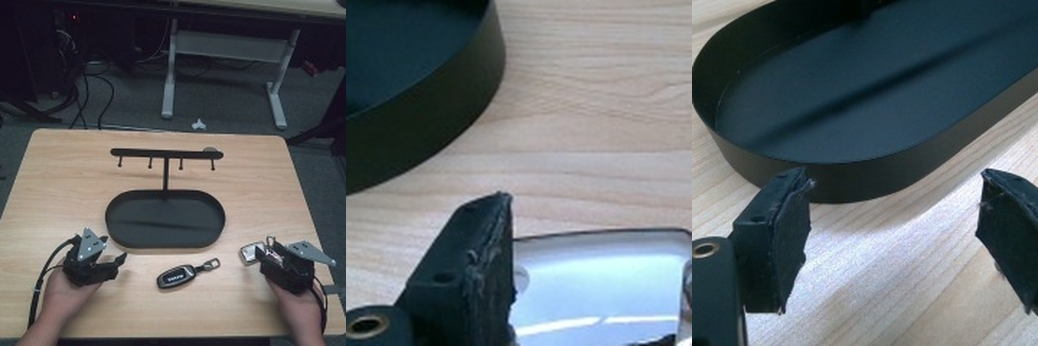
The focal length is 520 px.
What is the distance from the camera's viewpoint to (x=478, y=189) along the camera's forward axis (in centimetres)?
18.4

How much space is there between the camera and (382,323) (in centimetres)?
7.1

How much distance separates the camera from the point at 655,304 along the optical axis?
0.126m

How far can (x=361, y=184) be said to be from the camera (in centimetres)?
19.1

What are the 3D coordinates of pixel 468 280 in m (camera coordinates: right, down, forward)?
(-0.007, 0.016, 0.075)

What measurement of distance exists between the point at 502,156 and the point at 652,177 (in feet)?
0.183

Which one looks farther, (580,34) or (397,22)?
(397,22)

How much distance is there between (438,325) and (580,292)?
0.066 meters

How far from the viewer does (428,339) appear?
74mm

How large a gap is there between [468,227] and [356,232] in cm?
10.0

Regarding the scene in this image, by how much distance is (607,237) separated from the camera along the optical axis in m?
0.142

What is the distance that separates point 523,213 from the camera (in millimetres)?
173

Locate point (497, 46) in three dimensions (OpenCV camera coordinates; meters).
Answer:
(-0.008, -0.051, 0.218)

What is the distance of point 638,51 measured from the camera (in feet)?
0.745

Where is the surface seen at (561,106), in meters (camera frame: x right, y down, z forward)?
(0.018, -0.026, 0.209)

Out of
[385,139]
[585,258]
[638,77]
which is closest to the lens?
[585,258]

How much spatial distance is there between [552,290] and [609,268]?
0.016m

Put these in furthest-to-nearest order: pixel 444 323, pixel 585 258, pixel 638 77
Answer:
pixel 638 77 → pixel 585 258 → pixel 444 323

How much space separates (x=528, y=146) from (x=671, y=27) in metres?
0.097

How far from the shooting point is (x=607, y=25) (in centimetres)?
24.6

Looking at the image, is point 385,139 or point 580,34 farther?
point 580,34

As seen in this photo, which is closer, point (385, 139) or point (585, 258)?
point (585, 258)

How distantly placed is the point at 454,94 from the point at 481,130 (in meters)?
0.019
